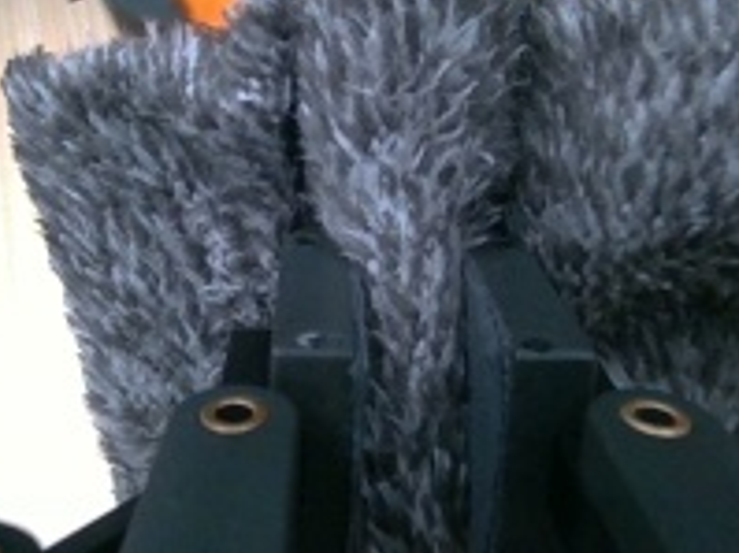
<question>Depth reading at point (581, 280)? (Unit: centimeters)</question>
<answer>9.1 cm</answer>
<question>How far back from the lens is point (581, 176)? (Unit: centimeters)</question>
<answer>8.7 cm</answer>
<question>Please report the distance between the lens and point (388, 38). (Unit: centimeters)</question>
<answer>7.9 cm</answer>
<question>What's the distance from my viewpoint to point (406, 335)? (Unit: centimeters)</question>
<answer>8.4 cm</answer>
<question>camera to point (336, 488) distance pls
(Unit: centimeters)</question>
<answer>7.5 cm</answer>
<question>From this vantage point, how far off is point (146, 168)? (Unit: centimeters)</question>
<answer>8.6 cm</answer>
<question>Roughly how far is point (581, 280) from point (406, 335) in the actual scene? (Unit: centimeters)</question>
<answer>2.2 cm</answer>
<question>Using depth, how far is point (388, 38) from point (581, 176)? (Unit: centimeters)</question>
<answer>2.5 cm</answer>
